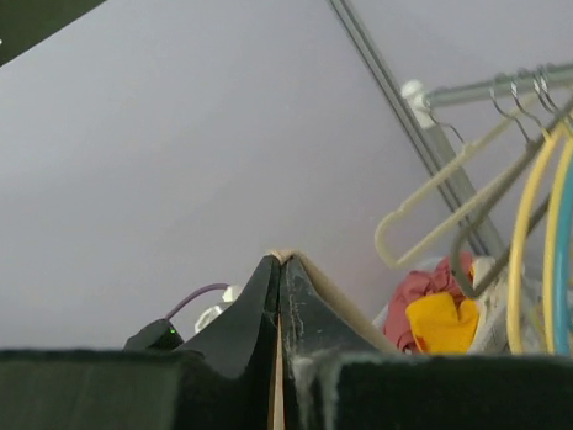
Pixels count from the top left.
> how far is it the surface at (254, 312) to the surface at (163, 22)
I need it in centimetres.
about 88.3 centimetres
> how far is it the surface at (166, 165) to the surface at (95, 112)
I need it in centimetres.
about 15.6 centimetres
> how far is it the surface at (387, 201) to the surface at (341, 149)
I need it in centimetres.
about 16.5 centimetres
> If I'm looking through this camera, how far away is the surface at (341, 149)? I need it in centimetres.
about 102.5 centimetres
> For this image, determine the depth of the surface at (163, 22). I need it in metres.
about 0.864 metres
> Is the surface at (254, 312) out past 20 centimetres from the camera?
no
